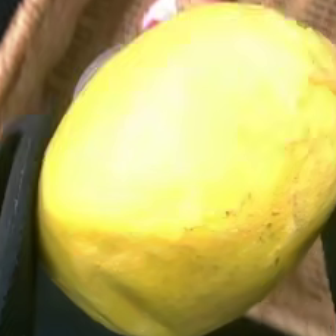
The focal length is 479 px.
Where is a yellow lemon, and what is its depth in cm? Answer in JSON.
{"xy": [195, 166], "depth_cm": 8.5}
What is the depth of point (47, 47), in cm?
21.2
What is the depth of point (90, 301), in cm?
10.1
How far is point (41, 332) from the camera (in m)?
0.247
